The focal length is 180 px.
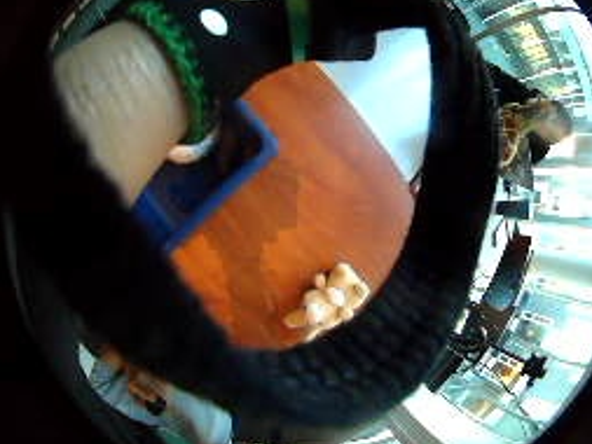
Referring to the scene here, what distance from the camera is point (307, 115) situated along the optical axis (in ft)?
0.865

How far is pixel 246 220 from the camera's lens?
0.913 feet

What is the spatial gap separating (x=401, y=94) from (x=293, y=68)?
0.851 ft

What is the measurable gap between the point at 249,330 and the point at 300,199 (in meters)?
0.268

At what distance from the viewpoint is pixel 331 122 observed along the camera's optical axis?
275mm

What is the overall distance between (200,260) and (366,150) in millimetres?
354

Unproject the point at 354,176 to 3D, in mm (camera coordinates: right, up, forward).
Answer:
(107, 83, 306)

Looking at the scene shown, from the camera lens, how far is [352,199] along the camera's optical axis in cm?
31.5

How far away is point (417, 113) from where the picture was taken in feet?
1.005

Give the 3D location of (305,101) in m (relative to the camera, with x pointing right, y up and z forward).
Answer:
(0.011, 0.204, 0.258)

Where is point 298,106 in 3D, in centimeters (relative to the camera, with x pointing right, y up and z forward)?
(-0.1, 19.2, 25.7)

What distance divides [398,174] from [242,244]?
0.342 meters

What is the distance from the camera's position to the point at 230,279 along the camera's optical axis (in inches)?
11.38

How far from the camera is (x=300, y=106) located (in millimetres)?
258

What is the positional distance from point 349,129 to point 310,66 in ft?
0.465

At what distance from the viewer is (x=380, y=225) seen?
1.131 feet

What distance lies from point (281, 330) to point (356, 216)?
0.272 meters

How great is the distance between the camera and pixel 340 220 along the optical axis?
31.4 centimetres
